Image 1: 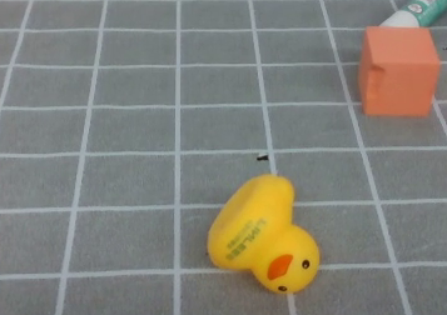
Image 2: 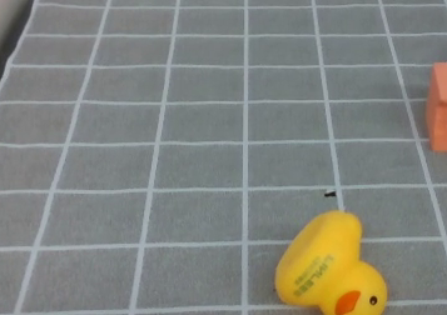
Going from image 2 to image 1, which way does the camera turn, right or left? right
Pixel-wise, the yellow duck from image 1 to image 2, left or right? right
